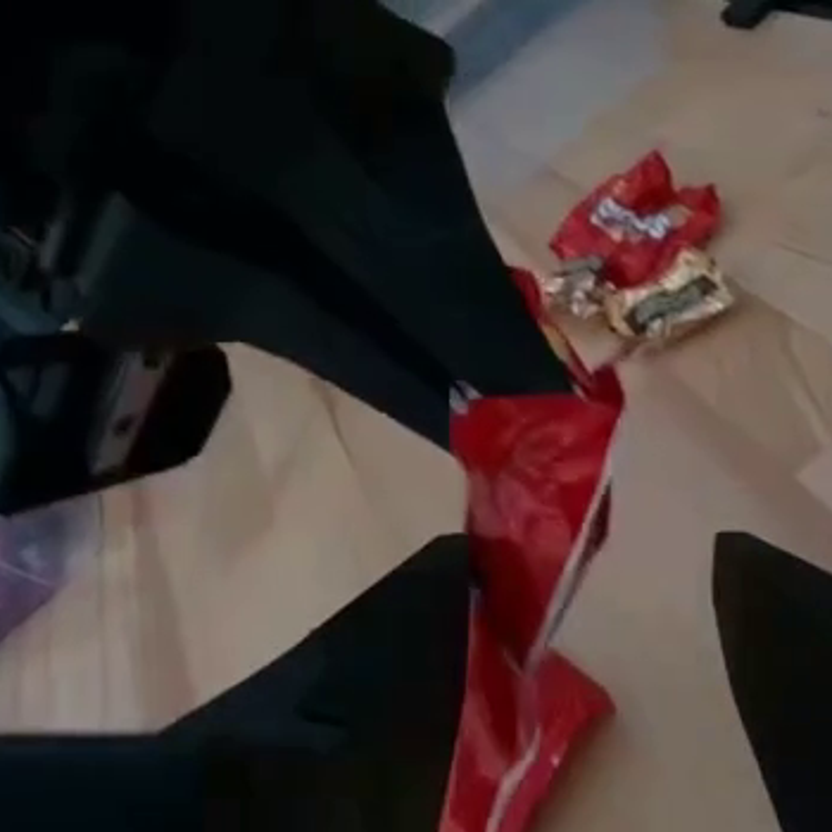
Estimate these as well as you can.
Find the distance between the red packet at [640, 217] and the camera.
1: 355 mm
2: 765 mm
1
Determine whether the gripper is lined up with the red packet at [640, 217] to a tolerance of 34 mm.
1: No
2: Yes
1
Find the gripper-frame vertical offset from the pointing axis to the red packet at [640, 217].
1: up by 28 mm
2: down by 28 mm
1
